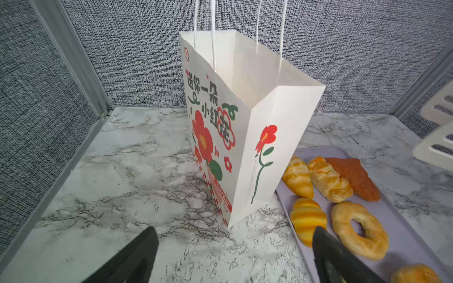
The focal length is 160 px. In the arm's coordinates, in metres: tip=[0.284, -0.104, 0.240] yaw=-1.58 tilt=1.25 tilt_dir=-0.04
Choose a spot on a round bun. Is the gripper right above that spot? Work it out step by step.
Round bun: at (414, 271)
Going straight down, the gripper lands: below the picture
Error right in the picture ≈ 0.328 m
Error up in the picture ≈ 0.012 m
Picture right, in the arm's axes = (cos(yaw), sin(yaw)) = (cos(-1.58), sin(-1.58)) = (-0.009, -1.000)
Picture up, in the arm's axes = (-sin(yaw), cos(yaw)) = (1.000, -0.009)
Move = error right × picture right + error up × picture up = 0.328 × (-0.009, -1.000) + 0.012 × (1.000, -0.009) = (0.009, -0.328) m
New position = tip + move = (0.284, -0.104) + (0.009, -0.328) = (0.293, -0.432) m
Length of the move = √(0.009² + (-0.328)²) = 0.328 m
Lined up (within 0.02 m)? 0.328 ≥ 0.02, so no
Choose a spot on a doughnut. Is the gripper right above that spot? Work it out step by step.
Doughnut: at (370, 247)
Going straight down, the gripper lands: below the picture
Error right in the picture ≈ 0.282 m
Error up in the picture ≈ 0.049 m
Picture right, in the arm's axes = (cos(yaw), sin(yaw)) = (cos(-1.58), sin(-1.58)) = (-0.009, -1.000)
Picture up, in the arm's axes = (-sin(yaw), cos(yaw)) = (1.000, -0.009)
Move = error right × picture right + error up × picture up = 0.282 × (-0.009, -1.000) + 0.049 × (1.000, -0.009) = (0.046, -0.282) m
New position = tip + move = (0.284, -0.104) + (0.046, -0.282) = (0.330, -0.386) m
Length of the move = √(0.046² + (-0.282)²) = 0.286 m
Lined up (within 0.02 m)? 0.286 ≥ 0.02, so no
